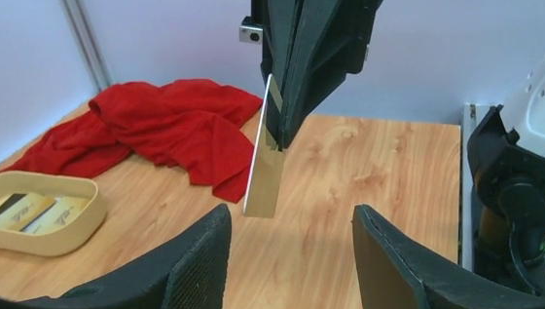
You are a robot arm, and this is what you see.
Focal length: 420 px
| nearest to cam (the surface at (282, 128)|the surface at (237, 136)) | The surface at (282, 128) |
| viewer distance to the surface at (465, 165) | 558 millimeters |
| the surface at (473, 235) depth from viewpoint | 448 millimeters |
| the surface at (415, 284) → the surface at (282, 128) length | 128 millimeters |
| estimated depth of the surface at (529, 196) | 338 millimeters |
